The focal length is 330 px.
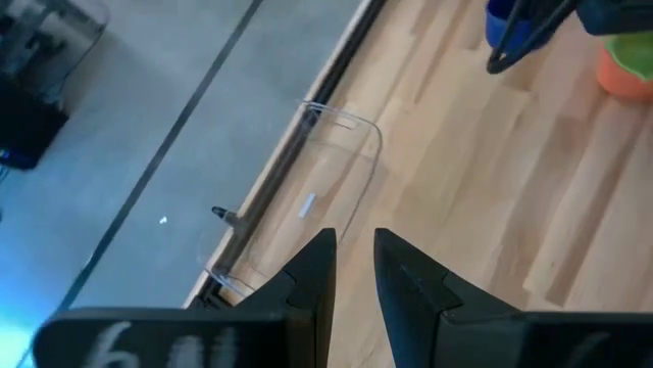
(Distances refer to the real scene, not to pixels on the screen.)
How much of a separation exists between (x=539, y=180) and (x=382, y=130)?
0.222 meters

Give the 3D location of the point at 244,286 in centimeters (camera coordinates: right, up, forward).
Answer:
(-12.8, -15.2, 50.3)

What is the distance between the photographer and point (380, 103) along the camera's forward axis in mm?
526

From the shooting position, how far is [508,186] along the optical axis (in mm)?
427

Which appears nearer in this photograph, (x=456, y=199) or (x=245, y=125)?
(x=456, y=199)

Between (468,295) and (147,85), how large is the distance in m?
2.491

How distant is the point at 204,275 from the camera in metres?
0.509

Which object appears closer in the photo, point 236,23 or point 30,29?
point 236,23

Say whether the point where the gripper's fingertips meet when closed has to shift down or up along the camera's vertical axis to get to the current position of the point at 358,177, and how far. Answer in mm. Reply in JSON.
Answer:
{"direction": "up", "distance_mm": 33}

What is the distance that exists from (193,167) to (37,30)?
1.953 m

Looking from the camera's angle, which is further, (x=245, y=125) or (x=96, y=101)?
(x=96, y=101)

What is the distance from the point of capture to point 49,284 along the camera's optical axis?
1846mm

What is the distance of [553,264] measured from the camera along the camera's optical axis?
385 millimetres

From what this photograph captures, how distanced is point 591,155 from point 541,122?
71 millimetres

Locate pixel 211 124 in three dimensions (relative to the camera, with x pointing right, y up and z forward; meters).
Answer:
(-0.650, 0.348, 1.834)

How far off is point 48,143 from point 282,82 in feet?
5.859

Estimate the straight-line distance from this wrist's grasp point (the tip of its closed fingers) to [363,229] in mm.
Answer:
367

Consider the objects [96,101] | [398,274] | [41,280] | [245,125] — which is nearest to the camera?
[398,274]

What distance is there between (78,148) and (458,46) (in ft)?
8.103

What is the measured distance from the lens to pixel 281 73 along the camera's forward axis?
5.870ft

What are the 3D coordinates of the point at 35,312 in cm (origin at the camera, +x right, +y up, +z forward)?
(-162.6, -69.3, 181.2)

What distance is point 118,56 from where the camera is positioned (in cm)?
233.6

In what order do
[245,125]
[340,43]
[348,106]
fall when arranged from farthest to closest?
[245,125]
[340,43]
[348,106]

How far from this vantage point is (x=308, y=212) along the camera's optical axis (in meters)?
0.507

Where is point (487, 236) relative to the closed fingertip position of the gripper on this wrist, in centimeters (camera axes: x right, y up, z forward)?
(19.1, -4.4, 30.7)

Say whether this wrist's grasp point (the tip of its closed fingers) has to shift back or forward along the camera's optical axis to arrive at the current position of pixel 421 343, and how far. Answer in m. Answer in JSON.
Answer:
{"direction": "back", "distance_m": 0.043}

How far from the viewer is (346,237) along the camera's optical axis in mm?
477
